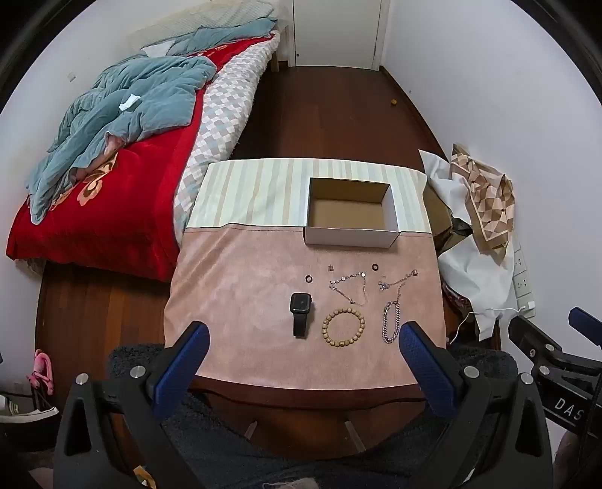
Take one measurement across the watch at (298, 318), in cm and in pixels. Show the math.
True size ≈ 8.0 cm
Endpoints: (296, 337), (302, 292)
Size in the image = √((302 - 296)² + (337 - 292)²) = 45 px
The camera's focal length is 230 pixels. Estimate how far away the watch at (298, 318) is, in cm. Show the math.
Depth = focal length · true size / size in the image = 230 · 8.0 / 45 = 40.9 cm
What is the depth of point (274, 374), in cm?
36.9
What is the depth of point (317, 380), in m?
0.365
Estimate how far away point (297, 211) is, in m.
0.503
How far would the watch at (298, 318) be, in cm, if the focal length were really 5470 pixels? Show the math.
Depth = focal length · true size / size in the image = 5470 · 8.0 / 45 = 972.4 cm
